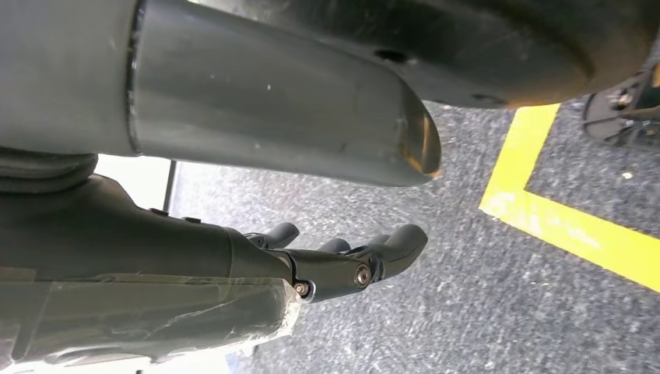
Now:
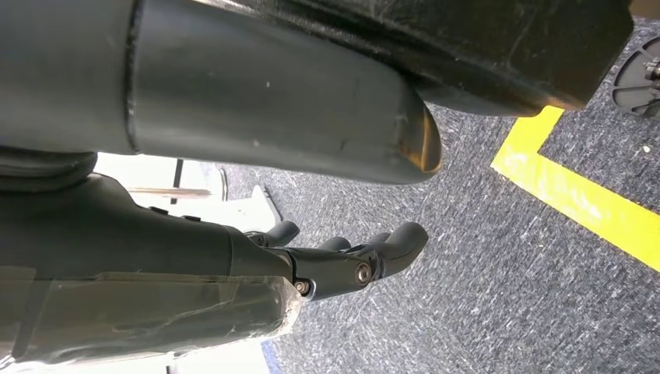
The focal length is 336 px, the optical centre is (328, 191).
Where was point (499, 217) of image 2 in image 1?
[497, 259]
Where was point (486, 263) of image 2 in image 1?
[492, 310]
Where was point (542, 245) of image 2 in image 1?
[547, 283]
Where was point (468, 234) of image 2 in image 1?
[469, 281]
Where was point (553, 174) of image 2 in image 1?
[543, 209]
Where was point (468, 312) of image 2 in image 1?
[482, 367]
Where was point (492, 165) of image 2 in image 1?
[480, 207]
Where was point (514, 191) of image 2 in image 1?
[507, 230]
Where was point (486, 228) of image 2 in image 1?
[485, 272]
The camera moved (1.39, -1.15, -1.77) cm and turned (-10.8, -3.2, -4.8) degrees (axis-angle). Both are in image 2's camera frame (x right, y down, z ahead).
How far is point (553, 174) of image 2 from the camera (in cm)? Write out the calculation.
In image 1: (543, 209)
Lens distortion: small
With the camera's turn undone = (543, 209) rotated by (10.8, 3.2, 4.8) degrees = (571, 165)
Disparity in x = 571 - 553 = 18 px
Pixels from centre = 571 - 328 = 243 px
Depth = (focal length * move right - pixels from centre * move ahead) / disparity = (336 * 1.39 - 243 * (-1.77)) / 18 = (467.04 - (-430.11)) / 18 = 897.15 / 18 = 49.8 cm
